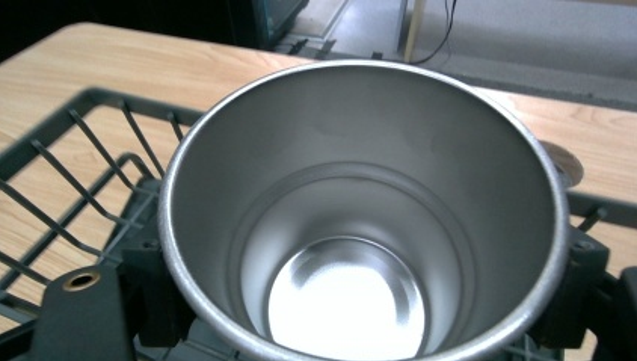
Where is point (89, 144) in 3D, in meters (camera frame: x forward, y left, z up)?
(0.279, 0.196, 0.031)

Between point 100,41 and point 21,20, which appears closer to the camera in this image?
point 100,41

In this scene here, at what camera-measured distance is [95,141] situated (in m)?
0.156

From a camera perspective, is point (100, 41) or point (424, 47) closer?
point (100, 41)

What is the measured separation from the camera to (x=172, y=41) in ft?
1.267

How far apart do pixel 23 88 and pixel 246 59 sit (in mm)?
228

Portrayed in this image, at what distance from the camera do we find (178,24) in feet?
3.836

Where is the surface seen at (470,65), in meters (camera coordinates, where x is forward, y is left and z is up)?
(1.543, -0.716, 0.542)

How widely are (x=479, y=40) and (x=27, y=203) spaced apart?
196.4cm

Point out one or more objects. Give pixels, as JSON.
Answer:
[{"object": "steel cup", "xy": [361, 219]}]

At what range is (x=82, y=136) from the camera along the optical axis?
0.932 ft

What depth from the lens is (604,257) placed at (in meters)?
0.064

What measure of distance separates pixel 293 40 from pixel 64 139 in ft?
5.192

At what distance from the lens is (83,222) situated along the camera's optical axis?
0.231 metres

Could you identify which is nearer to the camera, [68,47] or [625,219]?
[625,219]

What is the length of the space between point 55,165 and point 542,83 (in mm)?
1754

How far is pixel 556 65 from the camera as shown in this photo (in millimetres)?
1520

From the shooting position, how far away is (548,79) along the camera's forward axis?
1.457 meters
